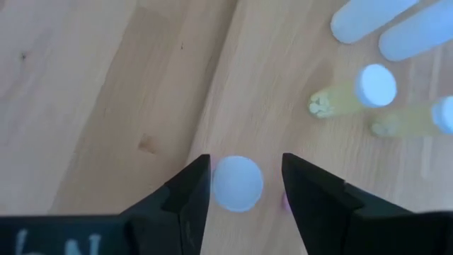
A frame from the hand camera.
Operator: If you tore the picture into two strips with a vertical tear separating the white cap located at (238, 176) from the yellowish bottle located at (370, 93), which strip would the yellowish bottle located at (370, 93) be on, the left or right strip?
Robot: right
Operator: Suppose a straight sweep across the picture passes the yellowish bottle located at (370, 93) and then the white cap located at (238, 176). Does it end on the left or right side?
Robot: left
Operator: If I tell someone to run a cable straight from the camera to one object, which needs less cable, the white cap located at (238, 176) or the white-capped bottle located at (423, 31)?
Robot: the white cap
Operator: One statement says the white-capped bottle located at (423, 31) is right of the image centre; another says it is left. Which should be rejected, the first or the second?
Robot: the second
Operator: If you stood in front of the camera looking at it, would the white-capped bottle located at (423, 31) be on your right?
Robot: no
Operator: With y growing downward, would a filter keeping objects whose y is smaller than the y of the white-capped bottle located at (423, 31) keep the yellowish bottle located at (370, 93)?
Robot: no
